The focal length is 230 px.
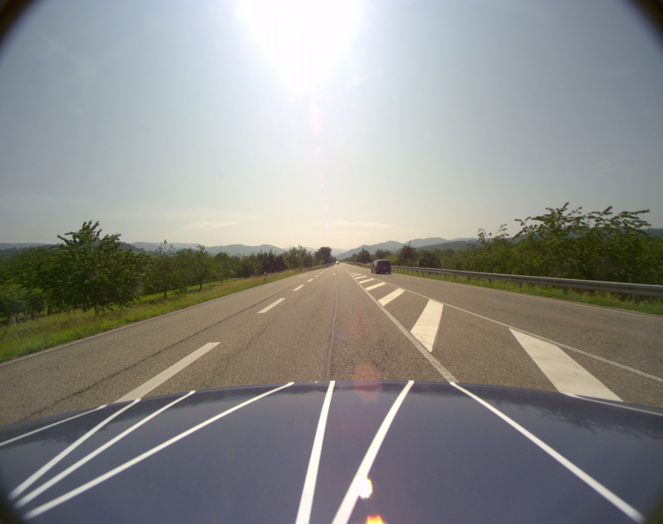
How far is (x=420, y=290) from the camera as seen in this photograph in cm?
1248

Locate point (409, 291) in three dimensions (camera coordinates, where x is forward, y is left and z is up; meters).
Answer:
(12.22, -4.03, -1.39)

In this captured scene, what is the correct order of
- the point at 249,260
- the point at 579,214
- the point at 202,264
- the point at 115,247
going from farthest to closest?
the point at 249,260
the point at 202,264
the point at 115,247
the point at 579,214

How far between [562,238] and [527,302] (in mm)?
11073

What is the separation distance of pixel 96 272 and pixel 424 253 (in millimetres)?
42446

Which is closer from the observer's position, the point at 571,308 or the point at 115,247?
the point at 571,308

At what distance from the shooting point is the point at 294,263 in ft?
162

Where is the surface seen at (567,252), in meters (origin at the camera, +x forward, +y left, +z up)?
(15.73, -15.87, 0.81)

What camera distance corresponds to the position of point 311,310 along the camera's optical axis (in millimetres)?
8184

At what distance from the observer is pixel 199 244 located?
3732 centimetres

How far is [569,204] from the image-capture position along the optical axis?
14754mm

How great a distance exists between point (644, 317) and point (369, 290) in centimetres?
920

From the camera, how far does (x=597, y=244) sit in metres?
14.6

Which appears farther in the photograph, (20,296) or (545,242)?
(20,296)

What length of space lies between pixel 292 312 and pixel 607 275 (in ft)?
64.9

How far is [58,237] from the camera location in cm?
1679

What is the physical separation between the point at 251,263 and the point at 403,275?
50.6 meters

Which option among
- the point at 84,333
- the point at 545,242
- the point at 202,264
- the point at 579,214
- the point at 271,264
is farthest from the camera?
the point at 271,264

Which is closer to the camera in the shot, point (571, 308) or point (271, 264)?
point (571, 308)

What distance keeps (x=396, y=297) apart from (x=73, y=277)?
77.3 feet

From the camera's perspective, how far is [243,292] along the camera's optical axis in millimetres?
15053

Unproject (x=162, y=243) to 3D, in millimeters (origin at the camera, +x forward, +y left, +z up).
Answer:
(27908, 20443, 2561)

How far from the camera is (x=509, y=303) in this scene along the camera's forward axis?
850 cm
